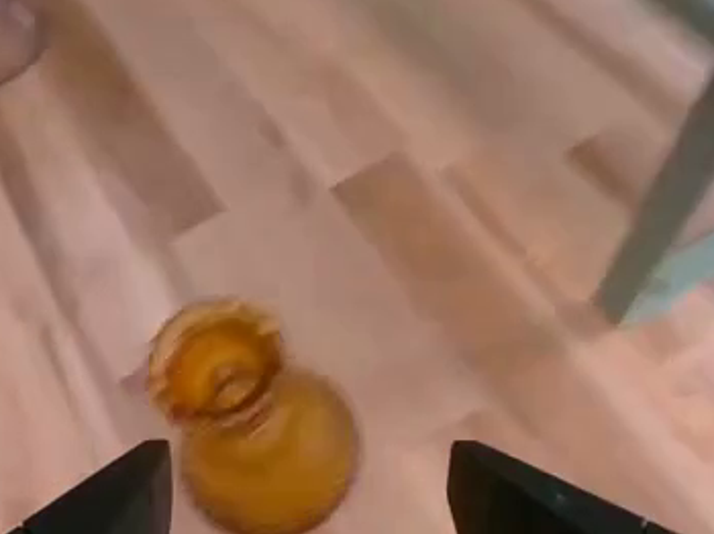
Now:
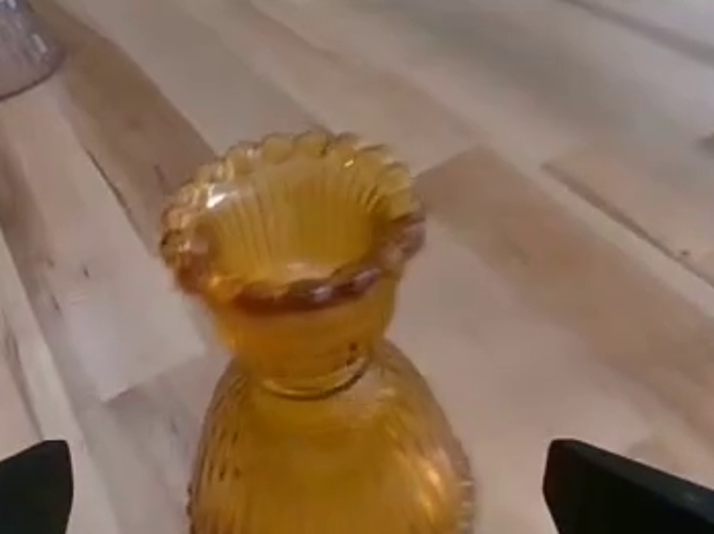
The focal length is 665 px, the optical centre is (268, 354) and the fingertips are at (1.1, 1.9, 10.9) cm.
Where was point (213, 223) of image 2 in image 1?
[173, 367]
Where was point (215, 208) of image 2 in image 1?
[173, 359]
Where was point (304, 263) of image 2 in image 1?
[233, 383]
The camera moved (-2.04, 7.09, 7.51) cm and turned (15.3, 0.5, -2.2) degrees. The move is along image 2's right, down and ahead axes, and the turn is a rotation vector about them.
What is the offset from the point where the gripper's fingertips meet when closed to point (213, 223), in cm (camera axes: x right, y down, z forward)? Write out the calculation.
Match in image 1: (173, 367)
Lens distortion: small
Corrected for the turn = (173, 367) rotated by (-15.3, -0.5, 2.2) degrees = (159, 546)
Parallax in y = 546 - 223 = 323 px
Pixels from centre = 546 - 354 = 192 px
Depth = (focal length * move down - pixels from centre * move ahead) / parallax = (665 * 7.09 - 192 * 7.51) / 323 = (4714.85 - 1441.92) / 323 = 3272.93 / 323 = 10.1 cm
Right of the camera = (x - centre x) * depth / focal length = (213 - 268) * 10.1 / 665 = -0.8 cm
Down from the camera = (y - centre y) * depth / focal length = (223 - 354) * 10.1 / 665 = -2.0 cm
From the fingertips = (right, down, depth) - fingertips = (-0.8, -2.0, 10.1) - (1.1, 1.9, 10.9) = (-1.9, -3.9, -0.8) cm
Would the fingertips close on that exact spot? no
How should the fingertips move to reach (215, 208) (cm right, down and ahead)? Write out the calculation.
Match in image 1: (173, 359)
Lens distortion: small
Corrected for the turn = (173, 359) rotated by (-15.3, -0.5, 2.2) degrees = (160, 537)
Parallax in y = 537 - 208 = 329 px
Pixels from centre = 537 - 354 = 183 px
Depth = (focal length * move down - pixels from centre * move ahead) / parallax = (665 * 7.09 - 183 * 7.51) / 329 = (4714.85 - 1374.33) / 329 = 3340.52 / 329 = 10.2 cm
Right of the camera = (x - centre x) * depth / focal length = (215 - 268) * 10.2 / 665 = -0.8 cm
Down from the camera = (y - centre y) * depth / focal length = (208 - 354) * 10.2 / 665 = -2.2 cm
From the fingertips = (right, down, depth) - fingertips = (-0.8, -2.2, 10.2) - (1.1, 1.9, 10.9) = (-1.9, -4.1, -0.7) cm
Would the fingertips close on that exact spot? no
